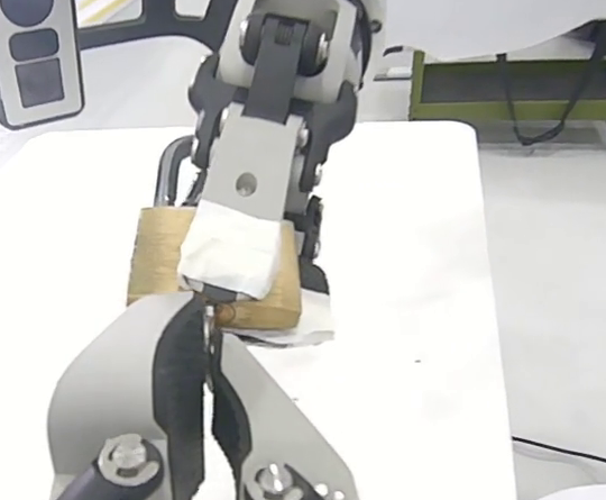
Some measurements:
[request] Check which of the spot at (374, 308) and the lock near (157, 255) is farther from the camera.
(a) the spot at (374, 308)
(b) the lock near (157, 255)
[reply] a
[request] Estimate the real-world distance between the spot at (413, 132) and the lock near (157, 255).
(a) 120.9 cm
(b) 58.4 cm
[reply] b
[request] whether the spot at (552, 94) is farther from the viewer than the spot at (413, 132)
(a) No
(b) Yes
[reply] b
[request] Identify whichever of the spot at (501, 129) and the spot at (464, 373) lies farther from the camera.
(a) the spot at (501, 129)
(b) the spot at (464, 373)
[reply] a
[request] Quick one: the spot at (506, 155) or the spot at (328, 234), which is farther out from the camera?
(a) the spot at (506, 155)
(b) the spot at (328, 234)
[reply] a
